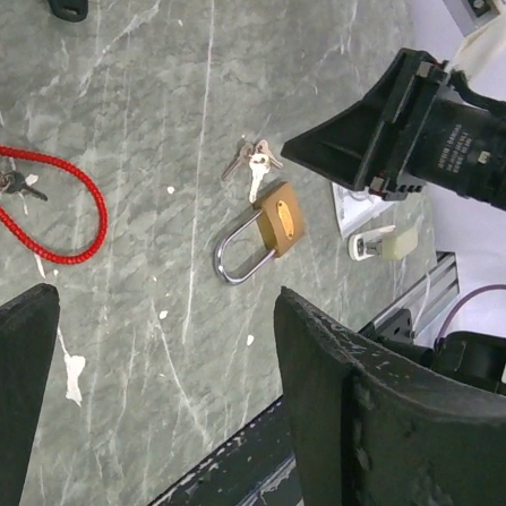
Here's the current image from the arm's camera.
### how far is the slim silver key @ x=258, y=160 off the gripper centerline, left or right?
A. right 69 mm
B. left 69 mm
A

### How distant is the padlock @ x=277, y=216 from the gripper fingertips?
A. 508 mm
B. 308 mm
B

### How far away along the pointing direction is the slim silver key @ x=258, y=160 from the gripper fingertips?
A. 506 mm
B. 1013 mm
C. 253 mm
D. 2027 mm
C

